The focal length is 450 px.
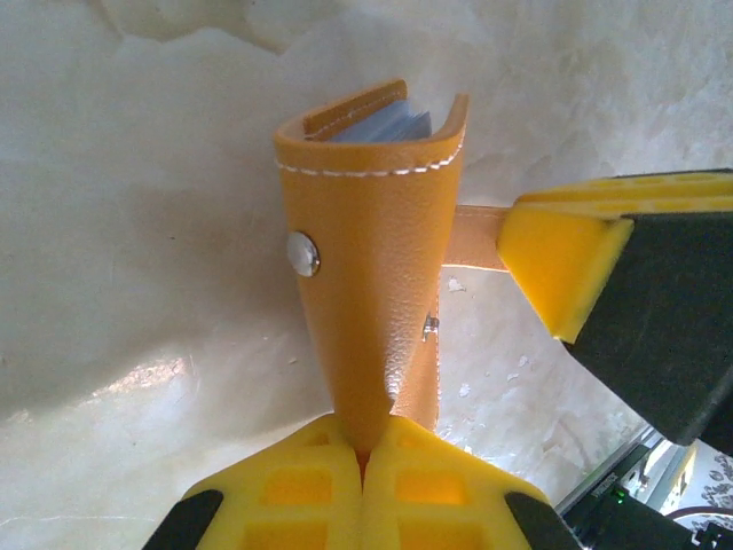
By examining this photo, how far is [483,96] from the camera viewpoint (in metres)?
0.156

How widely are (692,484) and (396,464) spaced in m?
0.741

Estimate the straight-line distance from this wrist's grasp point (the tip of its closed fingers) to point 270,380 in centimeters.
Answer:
4.4

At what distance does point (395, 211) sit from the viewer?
0.198 feet

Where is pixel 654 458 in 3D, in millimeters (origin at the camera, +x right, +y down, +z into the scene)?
(315, 192, 475)

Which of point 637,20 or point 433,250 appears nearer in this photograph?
point 433,250

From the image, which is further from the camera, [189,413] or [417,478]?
[189,413]

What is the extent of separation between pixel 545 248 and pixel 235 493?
0.094 metres

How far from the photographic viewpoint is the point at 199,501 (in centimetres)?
6.1

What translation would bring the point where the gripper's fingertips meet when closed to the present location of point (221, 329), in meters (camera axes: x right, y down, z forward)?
(-0.036, -0.021, 0.021)

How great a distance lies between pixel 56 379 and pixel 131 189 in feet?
0.140

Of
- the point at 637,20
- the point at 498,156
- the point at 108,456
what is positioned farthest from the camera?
the point at 637,20

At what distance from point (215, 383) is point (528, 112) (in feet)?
0.492

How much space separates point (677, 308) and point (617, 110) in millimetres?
165

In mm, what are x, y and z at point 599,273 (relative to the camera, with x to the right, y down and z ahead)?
(57, -1, 105)

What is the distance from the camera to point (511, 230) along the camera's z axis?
0.423 ft

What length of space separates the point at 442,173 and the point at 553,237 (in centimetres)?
6.6

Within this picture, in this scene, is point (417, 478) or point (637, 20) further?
point (637, 20)

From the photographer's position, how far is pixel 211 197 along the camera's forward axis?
10.4 centimetres

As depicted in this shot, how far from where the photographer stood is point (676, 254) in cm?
9.6

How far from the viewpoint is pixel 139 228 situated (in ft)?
0.314

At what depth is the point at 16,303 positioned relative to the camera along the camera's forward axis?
8.5cm

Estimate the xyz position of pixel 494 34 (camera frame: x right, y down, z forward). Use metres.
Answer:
(0.046, -0.082, 0.151)

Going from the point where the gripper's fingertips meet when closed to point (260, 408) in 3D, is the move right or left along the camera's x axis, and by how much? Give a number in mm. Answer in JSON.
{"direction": "left", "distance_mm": 29}

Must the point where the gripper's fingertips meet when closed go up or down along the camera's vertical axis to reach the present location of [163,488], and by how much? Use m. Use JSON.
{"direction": "down", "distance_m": 0.020}

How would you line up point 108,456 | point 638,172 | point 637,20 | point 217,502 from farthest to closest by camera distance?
point 638,172
point 637,20
point 108,456
point 217,502

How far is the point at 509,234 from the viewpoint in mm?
130
